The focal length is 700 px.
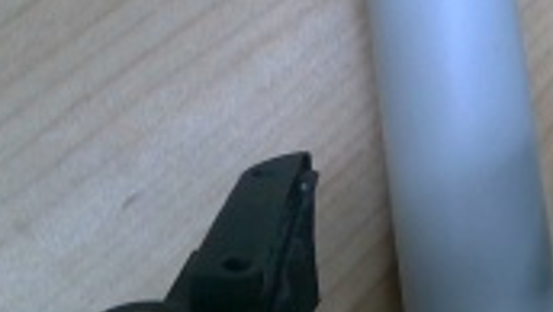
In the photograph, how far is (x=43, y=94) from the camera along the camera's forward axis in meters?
0.129

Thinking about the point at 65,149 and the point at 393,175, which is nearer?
the point at 393,175

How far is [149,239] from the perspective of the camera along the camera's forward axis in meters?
0.126

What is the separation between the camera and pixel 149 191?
127 mm

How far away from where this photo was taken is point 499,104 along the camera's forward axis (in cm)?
9.2

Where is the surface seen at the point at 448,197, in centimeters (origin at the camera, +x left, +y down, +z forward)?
(-2.3, 0.6, 9.0)

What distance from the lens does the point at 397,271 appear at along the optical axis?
0.407ft

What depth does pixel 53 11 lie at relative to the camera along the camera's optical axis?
13.1cm

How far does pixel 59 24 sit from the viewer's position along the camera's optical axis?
0.428 feet

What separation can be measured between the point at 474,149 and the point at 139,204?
0.063 m

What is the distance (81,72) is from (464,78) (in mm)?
67

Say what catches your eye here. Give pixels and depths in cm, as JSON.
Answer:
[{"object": "grey-white handle", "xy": [464, 104], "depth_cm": 9.4}]

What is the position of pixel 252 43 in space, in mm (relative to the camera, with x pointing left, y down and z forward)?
(4, -20, 129)

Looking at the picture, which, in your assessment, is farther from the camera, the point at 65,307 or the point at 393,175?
the point at 65,307

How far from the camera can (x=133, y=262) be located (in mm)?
126

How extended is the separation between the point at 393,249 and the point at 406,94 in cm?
2.9

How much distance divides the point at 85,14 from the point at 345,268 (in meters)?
0.065
